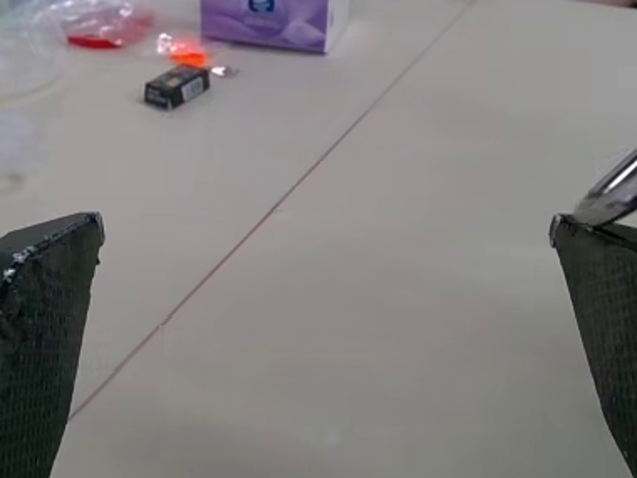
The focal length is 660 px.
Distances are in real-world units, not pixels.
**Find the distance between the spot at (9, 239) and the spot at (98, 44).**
about 0.508 meters

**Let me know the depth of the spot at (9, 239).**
about 0.079 meters

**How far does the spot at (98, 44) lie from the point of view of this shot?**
about 0.536 meters

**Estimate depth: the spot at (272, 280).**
about 0.309 meters

